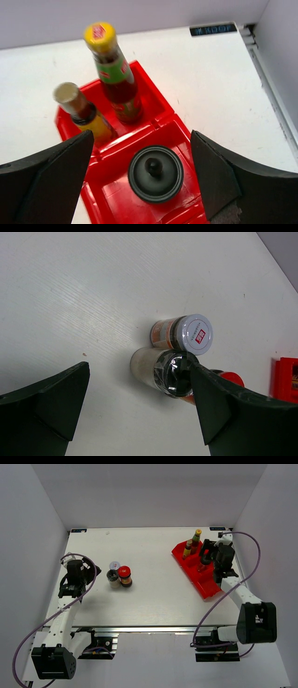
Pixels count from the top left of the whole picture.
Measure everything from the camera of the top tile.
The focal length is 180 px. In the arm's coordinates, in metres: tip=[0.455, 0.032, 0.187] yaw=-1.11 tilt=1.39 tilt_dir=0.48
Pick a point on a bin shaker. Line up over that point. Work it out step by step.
Bin shaker: pixel (154, 173)
Going straight down, the gripper lands at: (149, 155)
Error right in the image ≈ 0.009 m
Error up in the image ≈ -0.023 m
Image right, in the arm's axes = (cos(yaw), sin(yaw)) = (cos(-1.11), sin(-1.11)) = (0.445, -0.896)
Image up, in the arm's axes = (-sin(yaw), cos(yaw)) = (0.896, 0.445)
Move = error right × image right + error up × image up = 0.009 × (0.445, -0.896) + (-0.023) × (0.896, 0.445) = (-0.017, -0.018) m
Target = tip + move = (0.455, 0.032) + (-0.017, -0.018) = (0.438, 0.014) m
Distance to move = √((-0.017)² + (-0.018)²) = 0.025 m
Already lined up (within 0.02 m)? 0.025 ≥ 0.02, so no
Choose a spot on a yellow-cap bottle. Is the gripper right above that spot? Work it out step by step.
Yellow-cap bottle: pixel (114, 70)
Going straight down, the gripper lands at: (149, 155)
Error right in the image ≈ -0.036 m
Error up in the image ≈ 0.087 m
Image right, in the arm's axes = (cos(yaw), sin(yaw)) = (cos(-1.11), sin(-1.11)) = (0.445, -0.896)
Image up, in the arm's axes = (-sin(yaw), cos(yaw)) = (0.896, 0.445)
Move = error right × image right + error up × image up = -0.036 × (0.445, -0.896) + 0.087 × (0.896, 0.445) = (0.062, 0.071) m
Target = tip + move = (0.455, 0.032) + (0.062, 0.071) = (0.517, 0.103) m
Distance to move = √(0.062² + 0.071²) = 0.094 m
Lined up (within 0.02 m)? 0.094 ≥ 0.02, so no
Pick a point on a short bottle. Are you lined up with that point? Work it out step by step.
Short bottle: pixel (86, 114)
Going straight down, the gripper lands at: (149, 155)
Error right in the image ≈ -0.079 m
Error up in the image ≈ 0.054 m
Image right, in the arm's axes = (cos(yaw), sin(yaw)) = (cos(-1.11), sin(-1.11)) = (0.445, -0.896)
Image up, in the arm's axes = (-sin(yaw), cos(yaw)) = (0.896, 0.445)
Move = error right × image right + error up × image up = -0.079 × (0.445, -0.896) + 0.054 × (0.896, 0.445) = (0.013, 0.095) m
Target = tip + move = (0.455, 0.032) + (0.013, 0.095) = (0.468, 0.127) m
Distance to move = √(0.013² + 0.095²) = 0.096 m
Lined up (within 0.02 m)? 0.096 ≥ 0.02, so no
